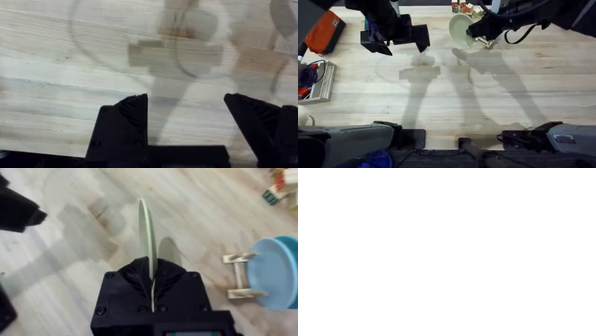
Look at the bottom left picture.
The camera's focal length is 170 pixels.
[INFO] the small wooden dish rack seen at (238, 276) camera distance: 33cm.
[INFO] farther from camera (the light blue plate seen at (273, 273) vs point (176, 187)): Point (176, 187).
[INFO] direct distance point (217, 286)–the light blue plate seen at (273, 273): 10cm.
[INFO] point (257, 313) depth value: 33cm.
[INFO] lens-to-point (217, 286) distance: 35cm.
